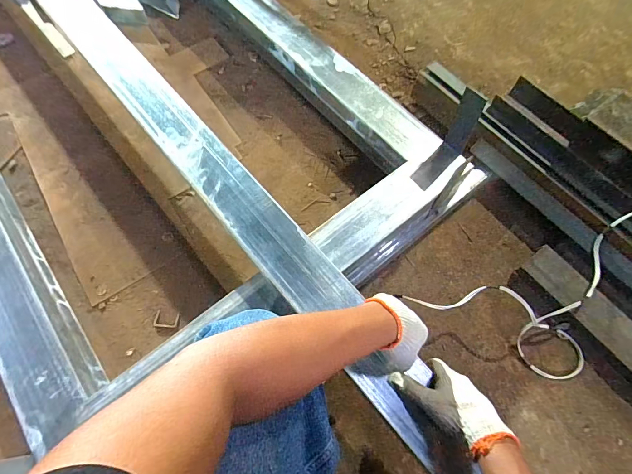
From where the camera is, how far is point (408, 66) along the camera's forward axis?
1044 millimetres

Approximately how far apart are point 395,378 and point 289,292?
0.687 ft

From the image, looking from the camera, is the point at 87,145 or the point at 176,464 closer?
the point at 176,464

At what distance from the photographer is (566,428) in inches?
27.37

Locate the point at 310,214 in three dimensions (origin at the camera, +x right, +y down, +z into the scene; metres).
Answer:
(-0.014, -0.057, 0.878)

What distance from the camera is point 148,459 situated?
7.54 inches

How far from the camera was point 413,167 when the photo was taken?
731 millimetres

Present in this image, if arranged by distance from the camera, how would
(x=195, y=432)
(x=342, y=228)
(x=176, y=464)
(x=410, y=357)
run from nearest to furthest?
(x=176, y=464), (x=195, y=432), (x=410, y=357), (x=342, y=228)

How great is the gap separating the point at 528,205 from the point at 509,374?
1.272 ft

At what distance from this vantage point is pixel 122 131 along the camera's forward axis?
0.985m

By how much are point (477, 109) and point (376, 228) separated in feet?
0.973

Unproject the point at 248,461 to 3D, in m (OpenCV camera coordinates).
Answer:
(-0.065, 0.215, 0.337)

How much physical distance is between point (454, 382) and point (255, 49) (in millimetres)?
1049

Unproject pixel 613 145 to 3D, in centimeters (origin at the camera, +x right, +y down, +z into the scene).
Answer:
(58.7, -18.0, 69.2)

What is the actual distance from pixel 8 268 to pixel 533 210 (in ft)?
3.653

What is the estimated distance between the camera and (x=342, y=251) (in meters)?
0.672

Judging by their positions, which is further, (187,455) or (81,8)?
(81,8)

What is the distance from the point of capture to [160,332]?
2.522 feet

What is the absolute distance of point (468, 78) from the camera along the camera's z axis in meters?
1.022

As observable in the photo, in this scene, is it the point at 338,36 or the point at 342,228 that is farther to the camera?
the point at 338,36

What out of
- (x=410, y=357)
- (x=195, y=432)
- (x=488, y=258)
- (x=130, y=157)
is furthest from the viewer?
(x=130, y=157)

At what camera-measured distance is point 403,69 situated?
104.4cm

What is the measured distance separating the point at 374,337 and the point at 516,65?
1019mm
